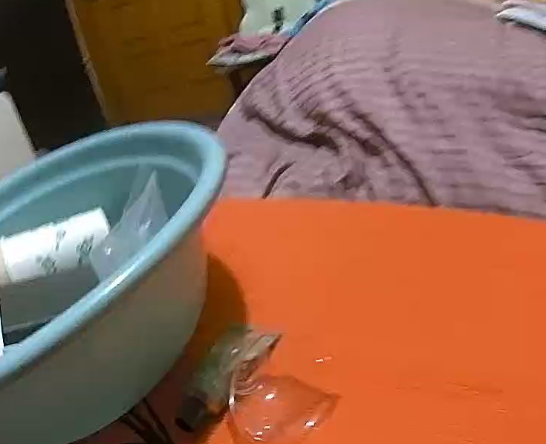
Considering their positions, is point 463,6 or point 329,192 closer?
point 329,192

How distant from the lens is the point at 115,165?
13.54 inches

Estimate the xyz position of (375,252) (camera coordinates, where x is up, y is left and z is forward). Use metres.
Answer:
(-0.019, -0.067, 0.296)

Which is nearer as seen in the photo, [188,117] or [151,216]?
[151,216]

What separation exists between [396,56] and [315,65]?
0.370ft

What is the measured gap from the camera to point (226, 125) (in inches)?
29.36

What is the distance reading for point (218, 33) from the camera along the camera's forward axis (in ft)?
7.257

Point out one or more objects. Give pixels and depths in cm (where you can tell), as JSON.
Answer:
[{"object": "greenish packet", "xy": [223, 366], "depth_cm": 22.5}, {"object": "clear plastic cup", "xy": [279, 410]}, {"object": "purple quilt", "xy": [535, 120], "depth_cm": 46.2}, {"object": "light blue basin", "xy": [134, 343], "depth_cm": 19.2}, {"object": "paper cup", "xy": [52, 253], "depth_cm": 29.6}]

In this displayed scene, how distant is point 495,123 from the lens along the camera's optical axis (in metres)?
0.474

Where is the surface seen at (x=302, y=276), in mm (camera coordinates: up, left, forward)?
(-35, -19, 291)

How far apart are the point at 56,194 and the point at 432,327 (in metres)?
0.303

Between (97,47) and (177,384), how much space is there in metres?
2.661

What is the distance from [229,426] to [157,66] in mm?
2497

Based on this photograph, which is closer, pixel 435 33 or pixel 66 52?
pixel 435 33

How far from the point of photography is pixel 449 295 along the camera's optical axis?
24.9cm

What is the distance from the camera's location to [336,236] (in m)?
0.322

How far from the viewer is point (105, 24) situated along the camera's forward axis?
2.331 metres

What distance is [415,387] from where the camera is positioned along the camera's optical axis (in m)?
0.201
